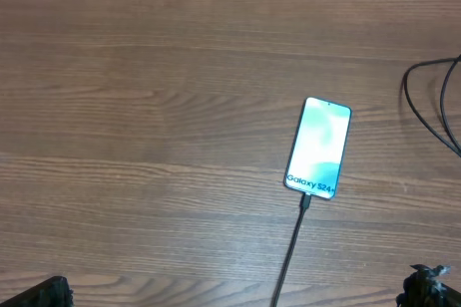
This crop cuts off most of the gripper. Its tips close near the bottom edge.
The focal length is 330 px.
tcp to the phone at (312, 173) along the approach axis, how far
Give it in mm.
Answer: 361 millimetres.
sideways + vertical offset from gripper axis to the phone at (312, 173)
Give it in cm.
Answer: Right 12.4 centimetres, down 12.9 centimetres.
